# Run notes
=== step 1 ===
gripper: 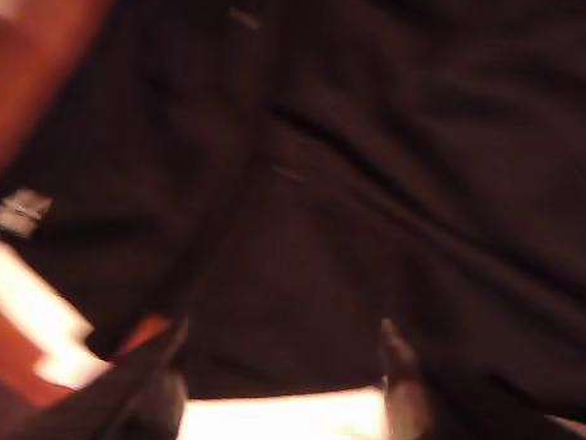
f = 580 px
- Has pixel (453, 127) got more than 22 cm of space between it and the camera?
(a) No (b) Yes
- (b) Yes
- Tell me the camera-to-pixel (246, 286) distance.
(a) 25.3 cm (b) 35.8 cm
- (b) 35.8 cm
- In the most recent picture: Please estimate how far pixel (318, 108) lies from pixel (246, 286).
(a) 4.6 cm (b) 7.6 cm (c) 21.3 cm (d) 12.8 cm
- (d) 12.8 cm
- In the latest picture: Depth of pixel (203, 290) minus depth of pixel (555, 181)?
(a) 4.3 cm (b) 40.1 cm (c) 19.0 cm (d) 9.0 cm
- (d) 9.0 cm
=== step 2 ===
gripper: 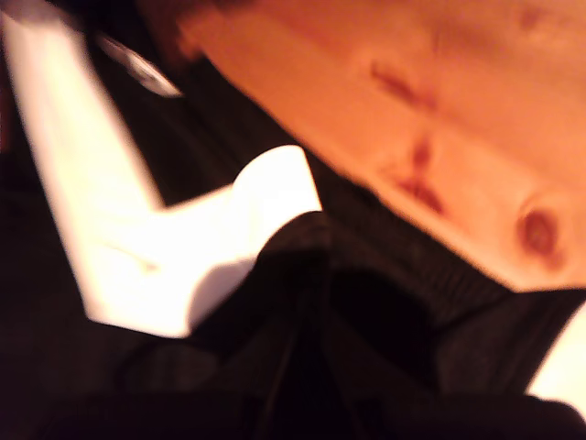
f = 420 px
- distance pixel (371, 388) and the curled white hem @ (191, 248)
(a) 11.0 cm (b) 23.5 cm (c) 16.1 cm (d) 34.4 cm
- (c) 16.1 cm
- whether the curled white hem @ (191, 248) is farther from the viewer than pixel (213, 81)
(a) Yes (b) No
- (b) No
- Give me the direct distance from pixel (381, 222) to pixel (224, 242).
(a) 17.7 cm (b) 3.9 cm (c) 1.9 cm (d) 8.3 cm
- (d) 8.3 cm
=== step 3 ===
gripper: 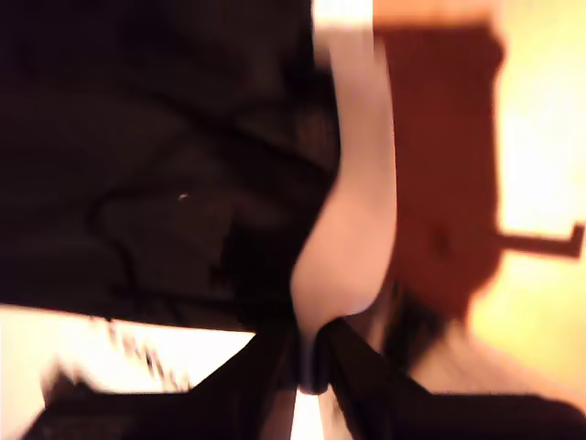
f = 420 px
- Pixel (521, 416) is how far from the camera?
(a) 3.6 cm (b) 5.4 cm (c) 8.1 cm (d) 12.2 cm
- (b) 5.4 cm
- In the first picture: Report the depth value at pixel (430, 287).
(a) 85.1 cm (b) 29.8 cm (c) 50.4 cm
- (b) 29.8 cm
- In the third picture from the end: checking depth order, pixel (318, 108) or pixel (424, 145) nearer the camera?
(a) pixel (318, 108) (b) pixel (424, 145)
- (b) pixel (424, 145)
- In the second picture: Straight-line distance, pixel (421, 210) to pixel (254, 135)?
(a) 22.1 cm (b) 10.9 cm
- (b) 10.9 cm
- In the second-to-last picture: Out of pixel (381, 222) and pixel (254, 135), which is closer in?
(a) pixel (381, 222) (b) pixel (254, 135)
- (a) pixel (381, 222)
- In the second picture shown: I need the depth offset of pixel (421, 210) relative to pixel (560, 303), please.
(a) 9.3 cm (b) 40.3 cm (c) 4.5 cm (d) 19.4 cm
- (c) 4.5 cm
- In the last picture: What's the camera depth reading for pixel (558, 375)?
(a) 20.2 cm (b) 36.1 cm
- (a) 20.2 cm
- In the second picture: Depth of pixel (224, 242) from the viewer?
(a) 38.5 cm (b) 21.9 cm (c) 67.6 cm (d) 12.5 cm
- (b) 21.9 cm
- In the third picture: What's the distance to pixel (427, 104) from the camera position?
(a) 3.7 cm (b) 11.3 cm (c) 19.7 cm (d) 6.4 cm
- (c) 19.7 cm
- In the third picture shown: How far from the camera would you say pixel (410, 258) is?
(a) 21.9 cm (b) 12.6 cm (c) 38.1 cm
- (a) 21.9 cm
